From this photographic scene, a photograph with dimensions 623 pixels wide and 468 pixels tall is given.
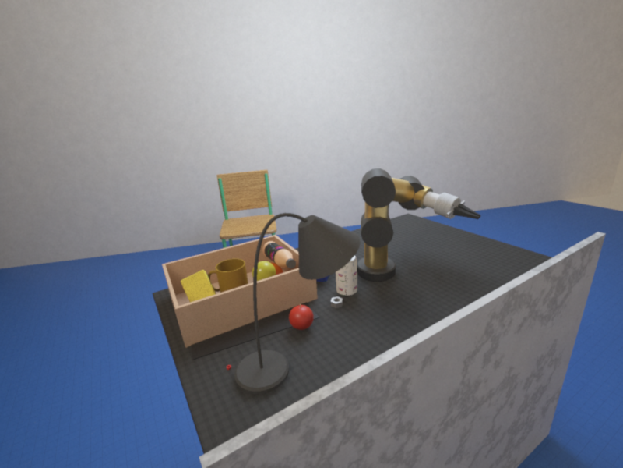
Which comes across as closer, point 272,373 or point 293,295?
point 272,373

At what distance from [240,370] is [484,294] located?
2.422 feet

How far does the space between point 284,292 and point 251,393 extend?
31.6 cm

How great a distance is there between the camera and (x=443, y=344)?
692mm

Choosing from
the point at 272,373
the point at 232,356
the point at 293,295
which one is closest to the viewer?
the point at 272,373

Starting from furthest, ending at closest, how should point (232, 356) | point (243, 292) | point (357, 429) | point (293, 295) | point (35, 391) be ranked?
point (35, 391)
point (293, 295)
point (243, 292)
point (232, 356)
point (357, 429)

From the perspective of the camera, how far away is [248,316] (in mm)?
929

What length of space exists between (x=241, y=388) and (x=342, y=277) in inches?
17.18

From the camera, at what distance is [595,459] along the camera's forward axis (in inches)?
49.83

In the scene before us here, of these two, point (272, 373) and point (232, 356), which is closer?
point (272, 373)

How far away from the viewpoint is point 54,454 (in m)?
1.438

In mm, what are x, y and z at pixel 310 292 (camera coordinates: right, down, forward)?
(-4, 181, 1013)

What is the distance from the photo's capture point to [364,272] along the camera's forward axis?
3.633ft

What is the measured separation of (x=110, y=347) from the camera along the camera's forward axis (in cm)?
207.9

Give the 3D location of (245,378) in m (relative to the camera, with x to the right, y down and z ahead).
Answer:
(-0.145, 0.319, 0.726)

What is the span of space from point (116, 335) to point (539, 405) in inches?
92.53

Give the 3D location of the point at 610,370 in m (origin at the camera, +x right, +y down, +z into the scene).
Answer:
(1.504, 0.683, 1.652)

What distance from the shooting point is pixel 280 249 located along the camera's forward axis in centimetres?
107.8

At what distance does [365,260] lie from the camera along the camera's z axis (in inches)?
44.65

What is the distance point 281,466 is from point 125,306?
2.425m

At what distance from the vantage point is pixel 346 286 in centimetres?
101.9

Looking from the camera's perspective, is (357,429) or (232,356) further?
(232,356)

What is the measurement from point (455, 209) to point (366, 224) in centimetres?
30.2
